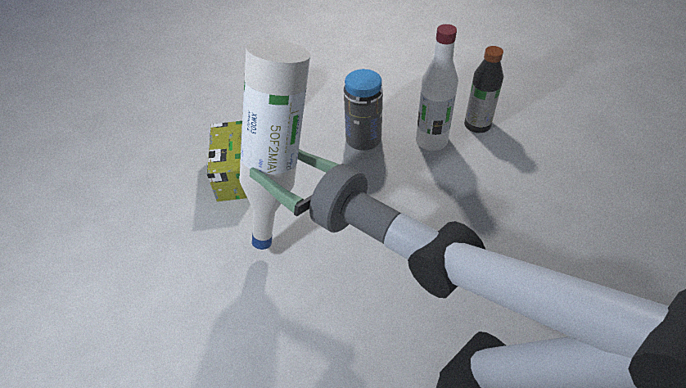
The distance from the camera to the box near <225, 160> is 81.4cm.
The distance separating the box near <225, 160> and the point at <318, 215> is roughly 28.8cm.
The camera's distance to the bottle near <485, 92> comes out to 86.4cm.
The camera is separated from the point at <523, 292> by 41.4cm.
The point at <318, 215> sits 59.3cm from the camera.
Between the point at <223, 159> and the point at <67, 93>, the object deeper in the scene is the point at <67, 93>.
